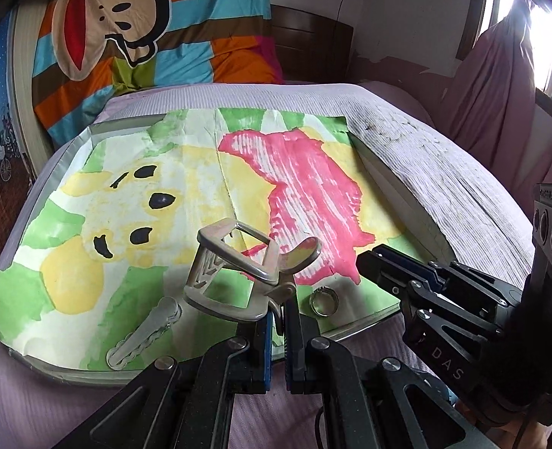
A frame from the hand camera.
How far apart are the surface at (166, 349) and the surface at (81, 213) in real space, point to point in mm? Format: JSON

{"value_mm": 136}

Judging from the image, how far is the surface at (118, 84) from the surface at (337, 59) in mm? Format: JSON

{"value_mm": 1394}

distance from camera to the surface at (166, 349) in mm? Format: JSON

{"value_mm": 105}

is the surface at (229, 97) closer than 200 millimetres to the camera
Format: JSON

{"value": false}

